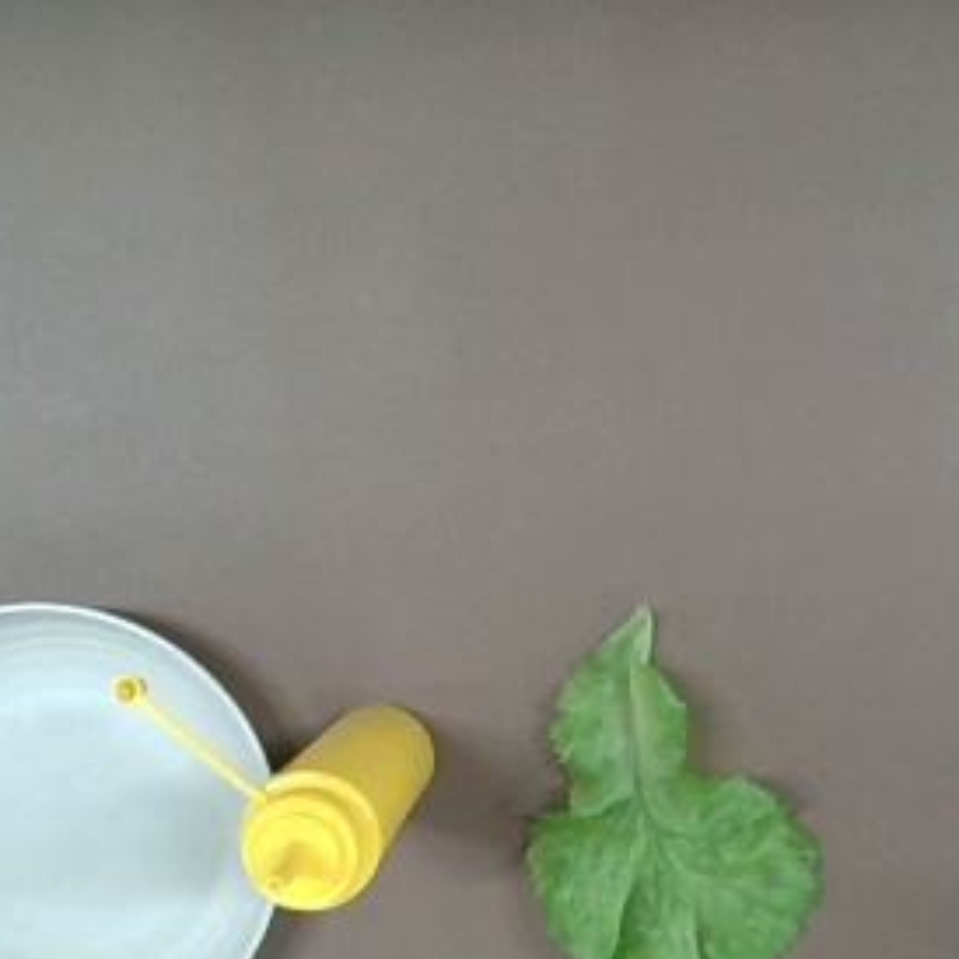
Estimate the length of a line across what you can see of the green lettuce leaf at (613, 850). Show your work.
Physical span: about 9.3 cm
Edges: (540, 904), (719, 775)
Apparent span = sqrt((719 - 540)^2 + (904 - 775)^2) = 221 px
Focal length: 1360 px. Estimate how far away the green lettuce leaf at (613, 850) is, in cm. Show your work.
Depth = focal length * physical span / apparent span = 1360 * 9.3 / 221 = 57.2 cm
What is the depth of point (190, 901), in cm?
58.7
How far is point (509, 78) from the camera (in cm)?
56.0
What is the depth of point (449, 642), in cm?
58.3
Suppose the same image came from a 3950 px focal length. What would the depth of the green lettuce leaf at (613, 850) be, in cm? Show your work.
Depth = focal length * physical span / apparent span = 3950 * 9.3 / 221 = 166.2 cm
